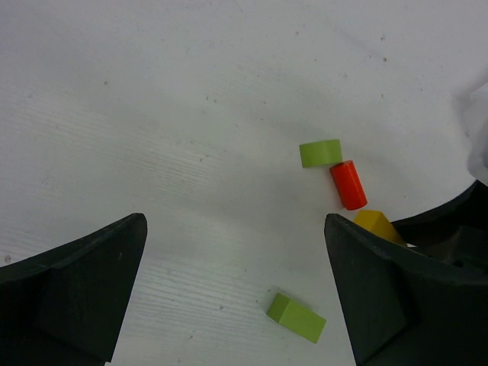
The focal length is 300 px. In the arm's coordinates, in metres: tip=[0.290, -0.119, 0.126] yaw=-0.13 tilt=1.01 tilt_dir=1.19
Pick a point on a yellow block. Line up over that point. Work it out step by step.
Yellow block: pixel (374, 221)
Spot straight below the gripper: (185, 228)
Gap right in the picture ~ 0.156 m
Gap up in the picture ~ 0.007 m
Picture right, in the arm's axes = (cos(yaw), sin(yaw)) = (cos(-0.13), sin(-0.13)) = (0.992, -0.130)
Picture up, in the arm's axes = (-sin(yaw), cos(yaw)) = (0.130, 0.992)
Move = gap right * picture right + gap up * picture up = 0.156 * (0.992, -0.130) + 0.007 * (0.130, 0.992) = (0.156, -0.013) m
Target = tip + move = (0.290, -0.119) + (0.156, -0.013) = (0.446, -0.132) m
Length of the move = sqrt(0.156**2 + (-0.013)**2) = 0.157 m
Already lined up (within 0.02 m)? 0.157 >= 0.02, so no
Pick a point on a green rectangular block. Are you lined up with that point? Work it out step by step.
Green rectangular block: pixel (288, 313)
Spot straight below the gripper: (185, 228)
Gap right in the picture ~ 0.096 m
Gap up in the picture ~ -0.078 m
Picture right, in the arm's axes = (cos(yaw), sin(yaw)) = (cos(-0.13), sin(-0.13)) = (0.992, -0.130)
Picture up, in the arm's axes = (-sin(yaw), cos(yaw)) = (0.130, 0.992)
Move = gap right * picture right + gap up * picture up = 0.096 * (0.992, -0.130) + (-0.078) * (0.130, 0.992) = (0.085, -0.090) m
Target = tip + move = (0.290, -0.119) + (0.085, -0.090) = (0.375, -0.209) m
Length of the move = sqrt(0.085**2 + (-0.090)**2) = 0.124 m
Lined up (within 0.02 m)? 0.124 >= 0.02, so no
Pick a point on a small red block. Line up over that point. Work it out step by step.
Small red block: pixel (345, 174)
Spot straight below the gripper: (185, 228)
Gap right in the picture ~ 0.168 m
Gap up in the picture ~ 0.057 m
Picture right, in the arm's axes = (cos(yaw), sin(yaw)) = (cos(-0.13), sin(-0.13)) = (0.992, -0.130)
Picture up, in the arm's axes = (-sin(yaw), cos(yaw)) = (0.130, 0.992)
Move = gap right * picture right + gap up * picture up = 0.168 * (0.992, -0.130) + 0.057 * (0.130, 0.992) = (0.174, 0.035) m
Target = tip + move = (0.290, -0.119) + (0.174, 0.035) = (0.464, -0.084) m
Length of the move = sqrt(0.174**2 + 0.035**2) = 0.177 m
Already lined up (within 0.02 m)? 0.177 >= 0.02, so no
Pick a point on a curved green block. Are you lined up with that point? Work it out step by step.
Curved green block: pixel (321, 152)
Spot straight below the gripper: (185, 228)
Gap right in the picture ~ 0.137 m
Gap up in the picture ~ 0.078 m
Picture right, in the arm's axes = (cos(yaw), sin(yaw)) = (cos(-0.13), sin(-0.13)) = (0.992, -0.130)
Picture up, in the arm's axes = (-sin(yaw), cos(yaw)) = (0.130, 0.992)
Move = gap right * picture right + gap up * picture up = 0.137 * (0.992, -0.130) + 0.078 * (0.130, 0.992) = (0.146, 0.060) m
Target = tip + move = (0.290, -0.119) + (0.146, 0.060) = (0.436, -0.059) m
Length of the move = sqrt(0.146**2 + 0.060**2) = 0.158 m
Lined up (within 0.02 m)? 0.158 >= 0.02, so no
